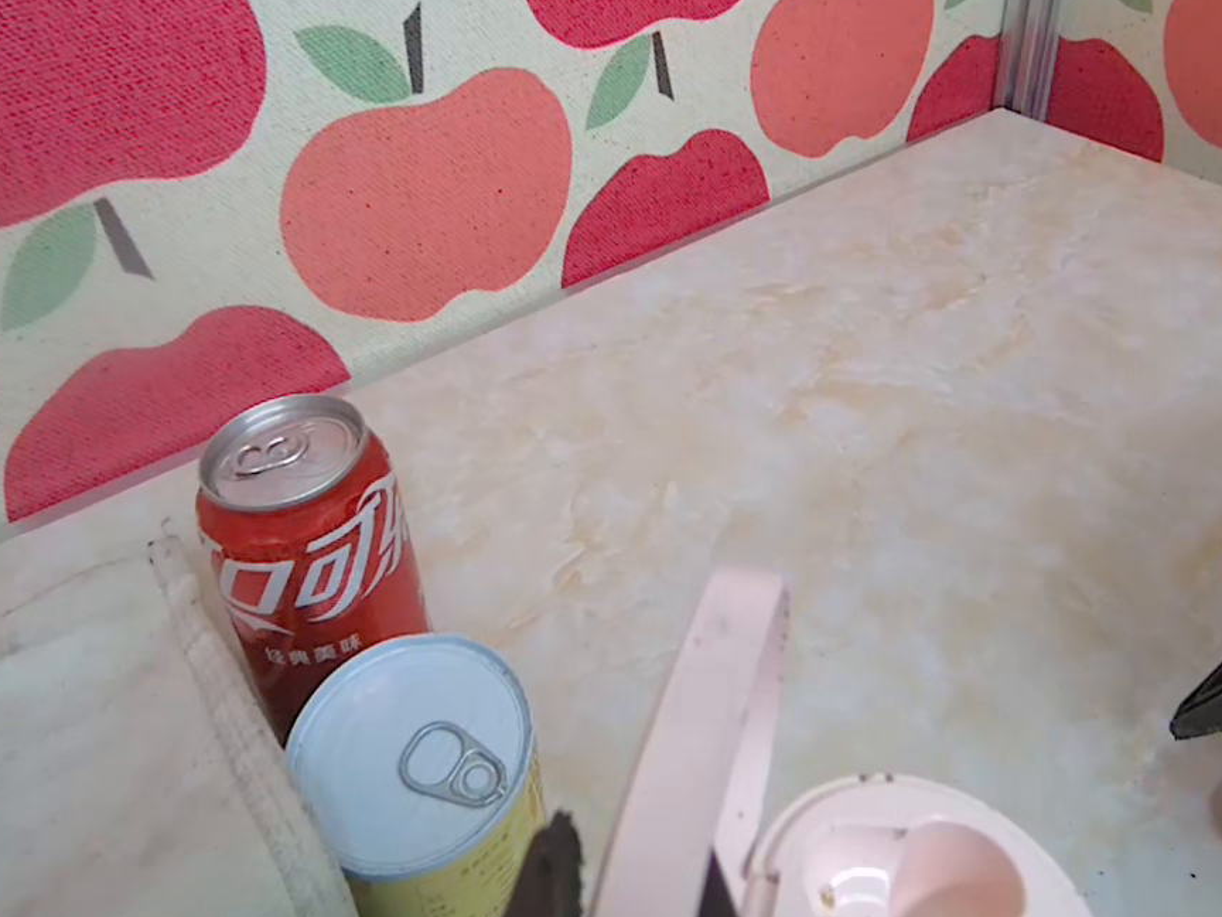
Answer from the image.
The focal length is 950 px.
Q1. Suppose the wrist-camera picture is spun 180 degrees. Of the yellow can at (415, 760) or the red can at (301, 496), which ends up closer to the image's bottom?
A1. the red can

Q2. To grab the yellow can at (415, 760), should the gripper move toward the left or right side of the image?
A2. left

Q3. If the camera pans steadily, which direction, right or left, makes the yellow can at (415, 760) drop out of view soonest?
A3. right

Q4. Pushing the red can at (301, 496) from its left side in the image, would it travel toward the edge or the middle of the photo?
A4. the middle

